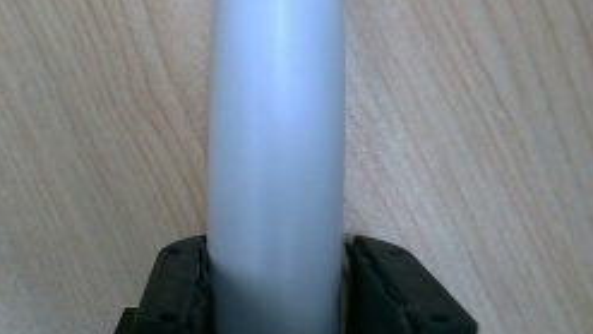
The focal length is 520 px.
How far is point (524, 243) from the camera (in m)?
0.108
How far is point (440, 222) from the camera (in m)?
0.108
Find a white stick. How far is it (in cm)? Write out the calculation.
Pixel: (277, 46)
Opposite edges: (209, 244), (338, 245)
Apparent span = √((338 − 209)² + (245 − 244)²) = 129 px
Actual span ≈ 2.1 cm
Depth = focal length × actual span / apparent span = 520 × 2.1 / 129 = 8.5 cm
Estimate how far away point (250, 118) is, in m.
0.080
